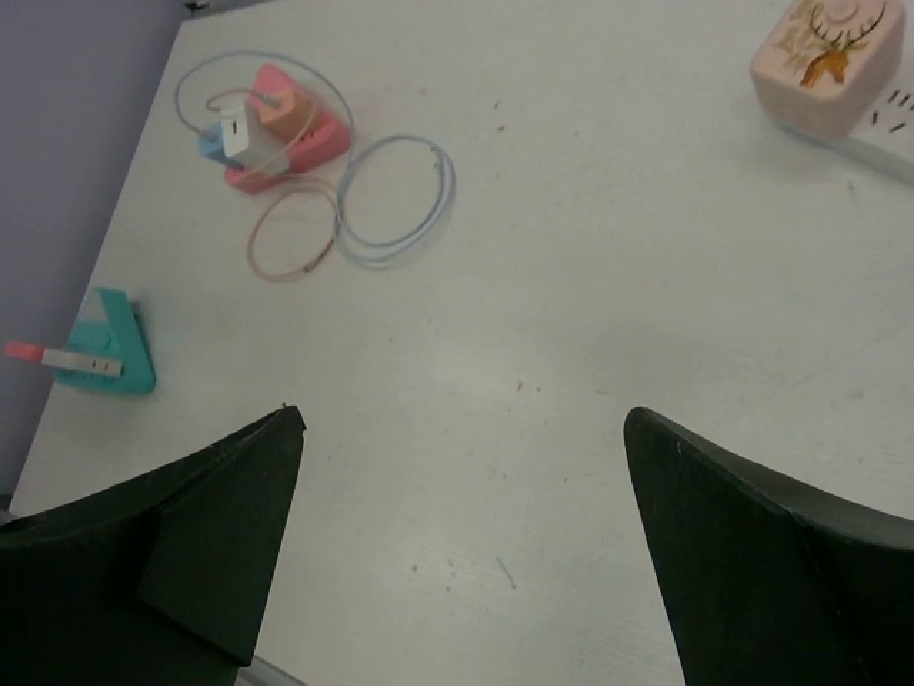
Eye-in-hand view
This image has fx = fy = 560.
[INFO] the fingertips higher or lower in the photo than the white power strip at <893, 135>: Lower.
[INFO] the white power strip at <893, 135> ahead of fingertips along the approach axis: 0.223 m.
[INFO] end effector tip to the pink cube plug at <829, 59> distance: 0.299 m.
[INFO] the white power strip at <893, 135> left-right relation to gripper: Right.
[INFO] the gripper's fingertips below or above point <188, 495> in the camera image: Above.
